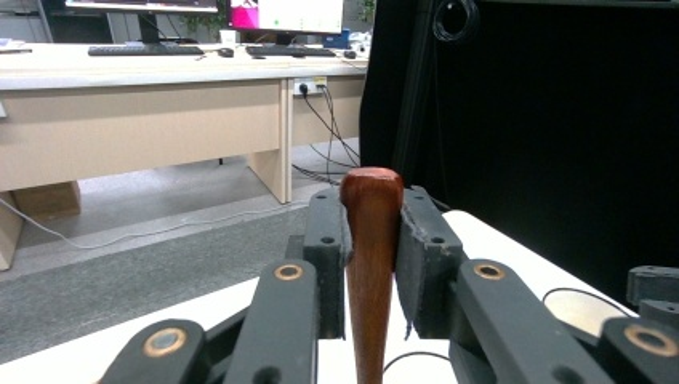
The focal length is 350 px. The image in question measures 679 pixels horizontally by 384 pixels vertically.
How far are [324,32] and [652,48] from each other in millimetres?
1442

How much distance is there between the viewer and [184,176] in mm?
2109

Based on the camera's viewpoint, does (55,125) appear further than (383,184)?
Yes

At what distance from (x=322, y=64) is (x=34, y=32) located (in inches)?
158.94

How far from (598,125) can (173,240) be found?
1.663 metres

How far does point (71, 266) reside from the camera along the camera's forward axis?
1.374 m

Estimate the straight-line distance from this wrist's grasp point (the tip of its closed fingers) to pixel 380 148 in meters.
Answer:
1.606

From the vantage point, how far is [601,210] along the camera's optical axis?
1.065 meters

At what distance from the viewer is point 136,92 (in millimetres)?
1283

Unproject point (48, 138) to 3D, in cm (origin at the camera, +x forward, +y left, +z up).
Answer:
(121.5, 102.0, 19.0)

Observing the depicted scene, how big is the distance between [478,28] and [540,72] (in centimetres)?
28.8

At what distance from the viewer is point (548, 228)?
3.999 feet

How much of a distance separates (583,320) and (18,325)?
1.527m

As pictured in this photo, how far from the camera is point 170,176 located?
2096 mm

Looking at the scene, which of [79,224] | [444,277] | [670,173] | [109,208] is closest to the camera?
[444,277]

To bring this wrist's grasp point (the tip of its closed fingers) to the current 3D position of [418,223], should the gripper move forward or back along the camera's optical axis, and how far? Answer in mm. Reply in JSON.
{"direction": "back", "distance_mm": 30}

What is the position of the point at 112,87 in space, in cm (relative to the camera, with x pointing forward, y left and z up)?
(123.6, 80.7, 37.8)

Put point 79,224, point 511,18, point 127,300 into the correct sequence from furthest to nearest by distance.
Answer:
1. point 79,224
2. point 127,300
3. point 511,18

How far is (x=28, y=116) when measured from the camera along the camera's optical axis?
3.791 ft

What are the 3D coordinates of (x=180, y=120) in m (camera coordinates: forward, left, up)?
(1.420, 0.645, 0.293)

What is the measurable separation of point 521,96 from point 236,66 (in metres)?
1.098

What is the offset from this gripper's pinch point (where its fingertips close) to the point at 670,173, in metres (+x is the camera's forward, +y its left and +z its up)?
(0.806, -0.879, 0.056)

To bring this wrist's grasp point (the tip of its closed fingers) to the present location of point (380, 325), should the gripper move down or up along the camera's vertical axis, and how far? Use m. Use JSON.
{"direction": "down", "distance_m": 0.031}

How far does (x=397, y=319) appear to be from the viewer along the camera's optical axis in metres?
0.424

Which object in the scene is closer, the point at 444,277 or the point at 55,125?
the point at 444,277

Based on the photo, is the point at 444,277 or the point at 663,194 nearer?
the point at 444,277

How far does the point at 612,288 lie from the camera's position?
108.6 cm
